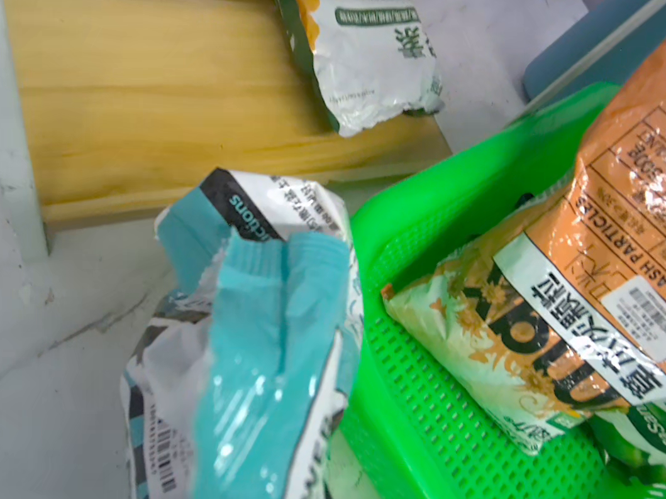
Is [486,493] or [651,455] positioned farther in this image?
[651,455]

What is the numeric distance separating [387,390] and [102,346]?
14.4 cm

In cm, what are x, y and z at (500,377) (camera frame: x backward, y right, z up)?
(-25.0, 9.1, -6.7)

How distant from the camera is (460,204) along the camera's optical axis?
0.830 ft

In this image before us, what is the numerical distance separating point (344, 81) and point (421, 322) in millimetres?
147

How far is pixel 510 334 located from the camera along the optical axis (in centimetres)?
24.2

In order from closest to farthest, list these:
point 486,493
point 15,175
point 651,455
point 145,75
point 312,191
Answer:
point 312,191
point 15,175
point 145,75
point 486,493
point 651,455

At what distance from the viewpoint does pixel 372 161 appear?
296 millimetres

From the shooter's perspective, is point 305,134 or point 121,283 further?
point 305,134

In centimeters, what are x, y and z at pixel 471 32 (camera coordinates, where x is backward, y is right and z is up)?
(-51.3, 15.2, 23.1)

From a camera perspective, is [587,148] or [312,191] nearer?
[312,191]

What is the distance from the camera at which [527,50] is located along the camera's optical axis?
559mm

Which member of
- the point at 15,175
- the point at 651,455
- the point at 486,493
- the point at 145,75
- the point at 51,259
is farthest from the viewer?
the point at 651,455

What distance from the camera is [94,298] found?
207 mm

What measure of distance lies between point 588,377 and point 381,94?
0.188 metres

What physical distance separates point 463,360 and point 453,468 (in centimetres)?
6.4

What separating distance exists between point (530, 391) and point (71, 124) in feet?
0.909

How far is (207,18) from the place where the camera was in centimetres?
27.6

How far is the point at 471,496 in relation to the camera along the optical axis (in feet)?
0.864

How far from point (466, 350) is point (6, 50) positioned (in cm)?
24.4

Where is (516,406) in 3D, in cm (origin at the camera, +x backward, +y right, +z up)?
(-25.2, 10.0, -8.3)

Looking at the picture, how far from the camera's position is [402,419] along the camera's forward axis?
5.97 inches

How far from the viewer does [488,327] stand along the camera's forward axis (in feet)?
0.807
